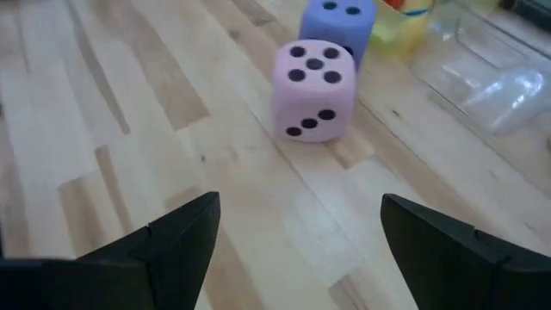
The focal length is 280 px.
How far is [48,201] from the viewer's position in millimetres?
280

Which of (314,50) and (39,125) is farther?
(39,125)

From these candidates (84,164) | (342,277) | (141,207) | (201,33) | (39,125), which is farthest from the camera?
(201,33)

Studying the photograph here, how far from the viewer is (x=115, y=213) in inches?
10.78

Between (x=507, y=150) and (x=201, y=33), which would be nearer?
(x=507, y=150)

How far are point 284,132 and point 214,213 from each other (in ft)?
0.70

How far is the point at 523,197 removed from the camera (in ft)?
0.93

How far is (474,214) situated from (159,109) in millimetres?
363

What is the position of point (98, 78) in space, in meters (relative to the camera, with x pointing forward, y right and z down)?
(0.368, -0.235, -0.102)

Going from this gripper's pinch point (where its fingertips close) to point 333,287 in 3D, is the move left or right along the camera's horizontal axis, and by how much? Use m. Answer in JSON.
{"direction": "right", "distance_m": 0.039}

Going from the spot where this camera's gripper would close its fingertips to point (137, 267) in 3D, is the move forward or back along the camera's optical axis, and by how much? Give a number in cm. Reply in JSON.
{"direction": "back", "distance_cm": 5.4}

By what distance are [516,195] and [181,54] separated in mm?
435

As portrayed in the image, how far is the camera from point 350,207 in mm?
278

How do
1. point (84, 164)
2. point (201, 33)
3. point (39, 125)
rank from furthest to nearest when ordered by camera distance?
point (201, 33), point (39, 125), point (84, 164)

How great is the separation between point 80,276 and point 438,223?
0.272ft

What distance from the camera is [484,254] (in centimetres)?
6.1

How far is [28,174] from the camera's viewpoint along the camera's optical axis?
295 millimetres

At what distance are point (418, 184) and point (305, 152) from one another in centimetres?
12.3

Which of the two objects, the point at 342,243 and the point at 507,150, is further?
the point at 507,150

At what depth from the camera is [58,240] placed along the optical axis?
0.852 feet

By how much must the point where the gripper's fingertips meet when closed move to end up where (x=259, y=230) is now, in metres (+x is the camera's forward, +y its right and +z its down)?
(0.157, -0.026, 0.052)

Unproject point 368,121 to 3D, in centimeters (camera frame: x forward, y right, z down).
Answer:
(33.2, 11.0, -4.0)

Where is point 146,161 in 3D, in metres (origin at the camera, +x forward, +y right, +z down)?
(0.304, -0.141, 0.006)

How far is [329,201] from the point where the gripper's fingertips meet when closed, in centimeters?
17.9

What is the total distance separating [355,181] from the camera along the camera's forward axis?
292mm

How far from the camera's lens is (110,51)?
1.298ft

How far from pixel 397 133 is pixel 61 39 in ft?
1.60
